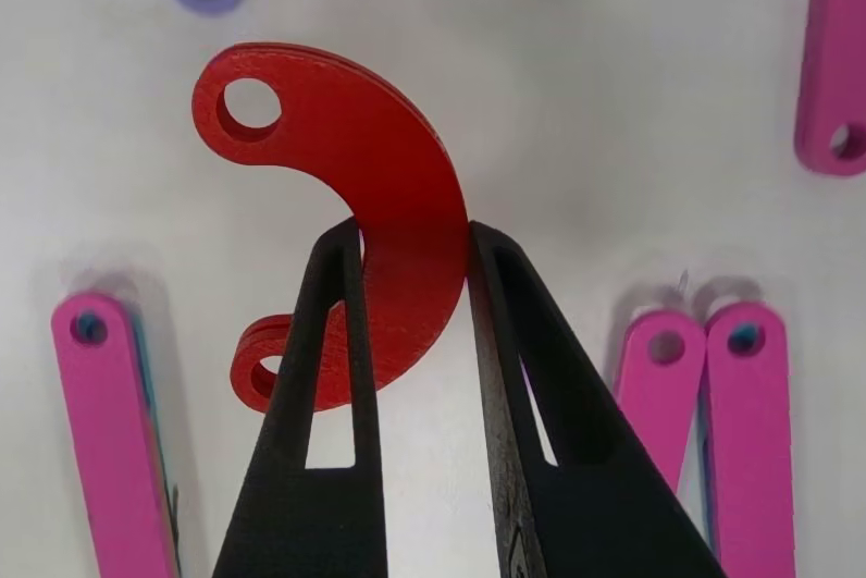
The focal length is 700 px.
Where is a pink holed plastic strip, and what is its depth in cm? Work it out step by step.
Position in the image: (95, 337)
Edge pixels: (82, 483), (160, 468)
Size in the image = sqrt((160 - 82)^2 + (483 - 468)^2) = 79 px
Real size ≈ 2.2 cm
Depth = focal length * real size / size in the image = 700 * 2.2 / 79 = 19.5 cm
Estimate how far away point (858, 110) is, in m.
0.162
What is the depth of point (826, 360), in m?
0.186
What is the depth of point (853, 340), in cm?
18.4
